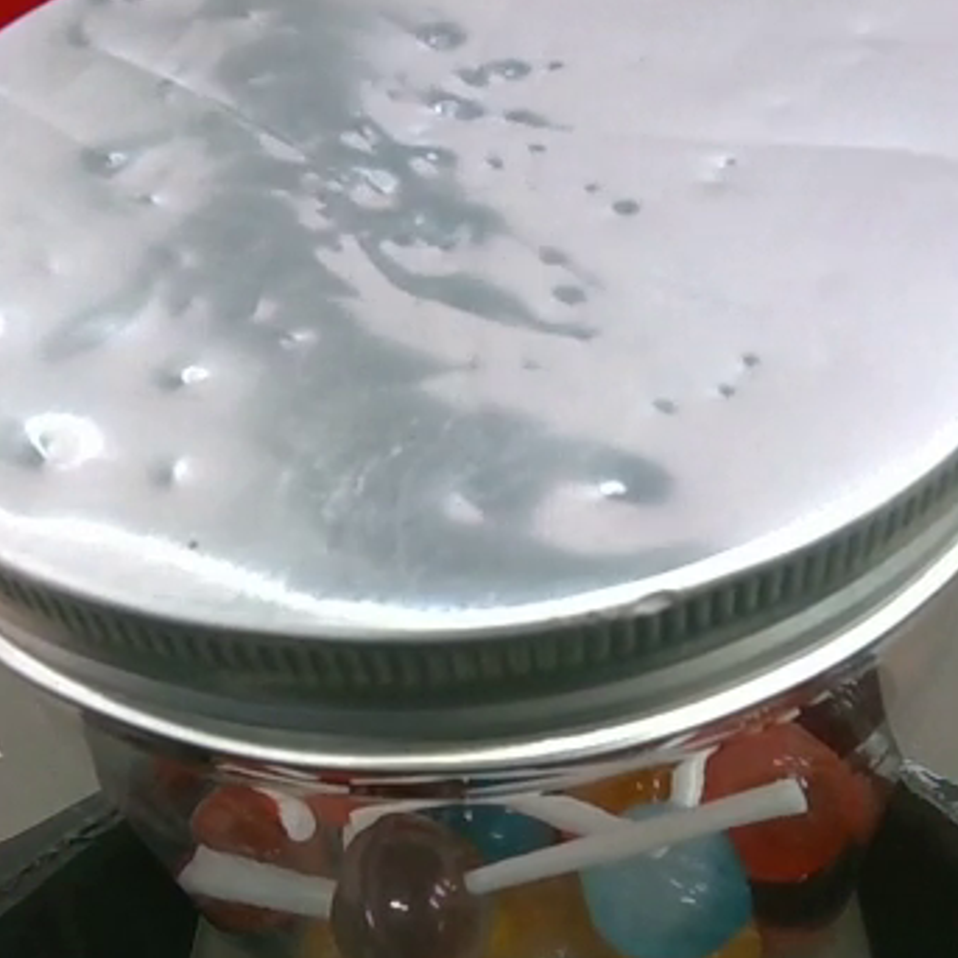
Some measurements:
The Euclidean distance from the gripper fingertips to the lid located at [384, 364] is 94 mm.
